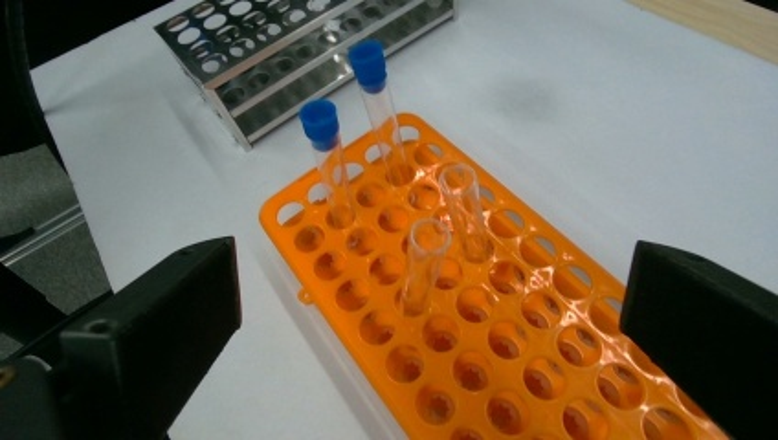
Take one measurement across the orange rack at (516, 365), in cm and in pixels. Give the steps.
Physical span: about 12.4 cm
Edges: (388, 404), (583, 251)
Apparent span = sqrt((583 - 388)^2 + (404 - 251)^2) = 248 px
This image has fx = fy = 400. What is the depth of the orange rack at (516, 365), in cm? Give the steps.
Depth = focal length * physical span / apparent span = 400 * 12.4 / 248 = 20.0 cm
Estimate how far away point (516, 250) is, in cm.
21.1
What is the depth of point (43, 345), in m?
0.481
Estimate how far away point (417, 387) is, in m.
0.183
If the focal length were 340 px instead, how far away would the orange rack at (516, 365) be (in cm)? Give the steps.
Depth = focal length * physical span / apparent span = 340 * 12.4 / 248 = 17.0 cm
